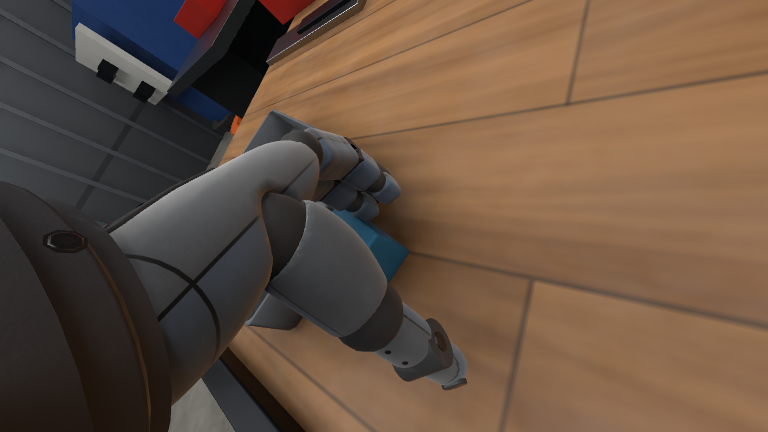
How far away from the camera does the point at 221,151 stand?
3834mm

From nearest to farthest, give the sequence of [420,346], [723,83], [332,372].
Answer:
1. [420,346]
2. [723,83]
3. [332,372]

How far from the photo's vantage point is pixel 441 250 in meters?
0.17

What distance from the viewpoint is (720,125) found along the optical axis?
116mm

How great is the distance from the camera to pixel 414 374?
0.333 ft

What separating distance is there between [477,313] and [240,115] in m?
2.06

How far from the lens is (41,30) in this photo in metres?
2.83

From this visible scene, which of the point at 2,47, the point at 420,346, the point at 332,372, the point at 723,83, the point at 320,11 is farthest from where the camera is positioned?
the point at 2,47

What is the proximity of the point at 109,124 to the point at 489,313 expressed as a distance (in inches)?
178.42

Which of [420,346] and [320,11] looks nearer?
[420,346]

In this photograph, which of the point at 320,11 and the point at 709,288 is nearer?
the point at 709,288

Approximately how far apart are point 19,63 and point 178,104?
4.145 ft

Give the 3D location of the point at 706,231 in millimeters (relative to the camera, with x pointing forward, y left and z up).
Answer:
(107, -120, -6)

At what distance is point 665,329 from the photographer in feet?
0.34

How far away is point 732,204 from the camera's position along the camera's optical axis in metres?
0.11

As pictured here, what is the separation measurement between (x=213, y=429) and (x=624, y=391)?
2.18 metres

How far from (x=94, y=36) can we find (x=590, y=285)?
12.172 ft

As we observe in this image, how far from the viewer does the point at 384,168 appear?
21.9 centimetres

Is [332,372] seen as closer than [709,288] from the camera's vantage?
No

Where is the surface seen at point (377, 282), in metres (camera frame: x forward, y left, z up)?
(0.083, 0.002, -0.019)

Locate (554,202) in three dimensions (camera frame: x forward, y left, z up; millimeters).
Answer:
(144, -86, 7)

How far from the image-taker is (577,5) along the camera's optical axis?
0.598ft

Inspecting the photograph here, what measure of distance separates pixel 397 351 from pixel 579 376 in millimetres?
78
